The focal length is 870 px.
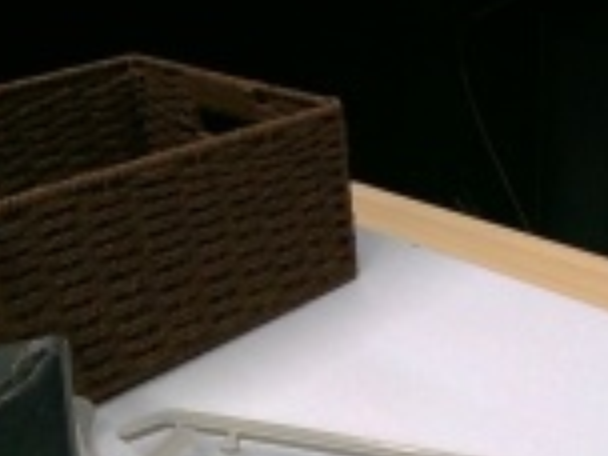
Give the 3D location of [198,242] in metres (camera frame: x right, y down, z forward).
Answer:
(-0.058, 0.009, 0.498)

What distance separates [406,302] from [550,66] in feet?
3.66

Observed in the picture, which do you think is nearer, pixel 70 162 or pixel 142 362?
pixel 142 362

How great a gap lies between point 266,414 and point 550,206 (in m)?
1.29

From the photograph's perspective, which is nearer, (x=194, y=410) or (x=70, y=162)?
(x=194, y=410)

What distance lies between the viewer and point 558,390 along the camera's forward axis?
0.44 meters

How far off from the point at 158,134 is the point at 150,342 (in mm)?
267

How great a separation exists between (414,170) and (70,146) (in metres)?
0.80

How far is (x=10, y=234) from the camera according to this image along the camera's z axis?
430mm

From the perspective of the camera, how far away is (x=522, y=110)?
1.53 meters

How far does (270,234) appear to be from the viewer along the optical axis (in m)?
0.53

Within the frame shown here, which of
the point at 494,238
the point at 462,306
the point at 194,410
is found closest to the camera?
the point at 194,410

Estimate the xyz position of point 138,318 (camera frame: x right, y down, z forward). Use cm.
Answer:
(-8.8, 5.0, 48.3)

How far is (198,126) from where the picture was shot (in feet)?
2.20

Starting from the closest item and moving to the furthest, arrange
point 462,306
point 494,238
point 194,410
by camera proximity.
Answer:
1. point 194,410
2. point 462,306
3. point 494,238

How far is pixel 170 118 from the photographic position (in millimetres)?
698

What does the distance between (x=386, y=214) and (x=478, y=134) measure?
0.79m

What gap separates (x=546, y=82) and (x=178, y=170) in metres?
1.21

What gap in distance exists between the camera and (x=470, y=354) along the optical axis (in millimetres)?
484

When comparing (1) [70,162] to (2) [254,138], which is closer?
(2) [254,138]

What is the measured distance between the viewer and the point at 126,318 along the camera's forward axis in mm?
479

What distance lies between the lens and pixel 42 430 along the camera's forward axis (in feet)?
0.28

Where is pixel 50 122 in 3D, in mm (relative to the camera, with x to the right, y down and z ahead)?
(-188, -78, 689)
